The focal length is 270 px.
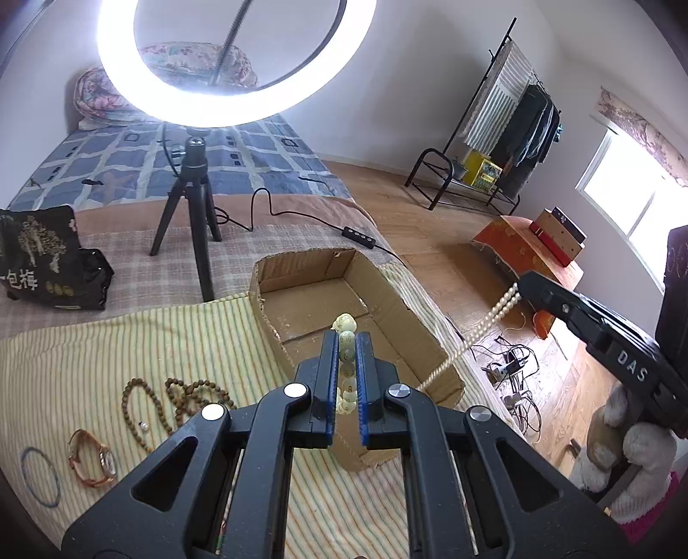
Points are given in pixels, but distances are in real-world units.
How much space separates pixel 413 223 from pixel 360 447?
1402 millimetres

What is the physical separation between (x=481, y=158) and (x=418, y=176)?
1.938 feet

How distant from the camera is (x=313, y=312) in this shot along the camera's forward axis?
1.161ft

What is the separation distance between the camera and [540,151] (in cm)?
167.8

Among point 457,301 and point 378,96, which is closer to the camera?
point 457,301

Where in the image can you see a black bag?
(43,257)

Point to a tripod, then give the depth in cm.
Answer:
(192, 205), 25.8 cm

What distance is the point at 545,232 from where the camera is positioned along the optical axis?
1.434 metres

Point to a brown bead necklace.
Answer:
(171, 396)

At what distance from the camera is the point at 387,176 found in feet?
6.431

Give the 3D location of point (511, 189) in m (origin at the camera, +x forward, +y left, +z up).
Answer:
(2.054, -1.568, 0.766)

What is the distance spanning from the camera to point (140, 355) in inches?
8.58

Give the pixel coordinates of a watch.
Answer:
(93, 460)

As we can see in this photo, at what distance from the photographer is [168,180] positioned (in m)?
0.484

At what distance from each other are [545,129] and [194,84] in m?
2.439

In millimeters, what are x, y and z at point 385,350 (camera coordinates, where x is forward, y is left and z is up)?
(352, -57, -109)

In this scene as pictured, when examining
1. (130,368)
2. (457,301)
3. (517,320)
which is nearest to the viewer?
(130,368)

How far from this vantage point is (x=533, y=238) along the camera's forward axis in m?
1.426

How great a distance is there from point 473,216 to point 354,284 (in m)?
2.117

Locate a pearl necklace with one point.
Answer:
(489, 316)

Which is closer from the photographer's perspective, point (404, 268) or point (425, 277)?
point (404, 268)

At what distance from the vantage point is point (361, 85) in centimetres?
140.0

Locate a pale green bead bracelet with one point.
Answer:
(347,323)
